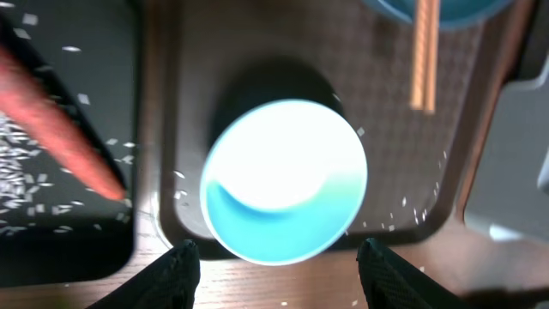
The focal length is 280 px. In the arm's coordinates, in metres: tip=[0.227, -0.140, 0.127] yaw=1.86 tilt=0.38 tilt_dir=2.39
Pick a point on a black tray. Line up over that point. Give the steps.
Black tray: pixel (73, 39)
Where the gripper would land: (218, 155)
Error right in the image: about -0.085 m
Error up in the image: about 0.082 m
Image right, in the arm's axes = (cos(yaw), sin(yaw)) = (cos(1.86), sin(1.86)) = (-0.285, 0.958)
Image up, in the arm's axes = (-sin(yaw), cos(yaw)) = (-0.958, -0.285)
Move = error right * image right + error up * image up = -0.085 * (-0.285, 0.958) + 0.082 * (-0.958, -0.285) = (-0.054, -0.105) m
Goal = tip + move = (0.227, -0.140) + (-0.054, -0.105) = (0.173, -0.245) m
Length of the move = sqrt((-0.054)^2 + (-0.105)^2) = 0.118 m
Already lined up (within 0.02 m)? 0.118 >= 0.02, so no
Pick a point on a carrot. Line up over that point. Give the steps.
Carrot: pixel (27, 106)
Where the gripper would land: (218, 155)
Error right in the image: about -0.106 m
Error up in the image: about 0.043 m
Image right, in the arm's axes = (cos(yaw), sin(yaw)) = (cos(1.86), sin(1.86)) = (-0.285, 0.958)
Image up, in the arm's axes = (-sin(yaw), cos(yaw)) = (-0.958, -0.285)
Move = error right * image right + error up * image up = -0.106 * (-0.285, 0.958) + 0.043 * (-0.958, -0.285) = (-0.011, -0.114) m
Goal = tip + move = (0.227, -0.140) + (-0.011, -0.114) = (0.216, -0.254) m
Length of the move = sqrt((-0.011)^2 + (-0.114)^2) = 0.115 m
Already lined up (within 0.02 m)? 0.115 >= 0.02, so no
